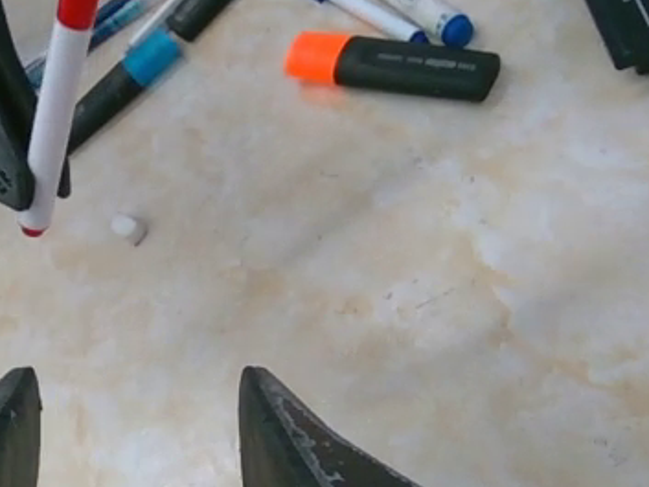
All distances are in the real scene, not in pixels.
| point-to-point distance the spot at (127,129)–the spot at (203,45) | 0.07 meters |
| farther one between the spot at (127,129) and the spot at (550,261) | The spot at (127,129) |
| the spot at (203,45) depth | 0.48 meters |
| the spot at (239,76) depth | 0.45 meters |
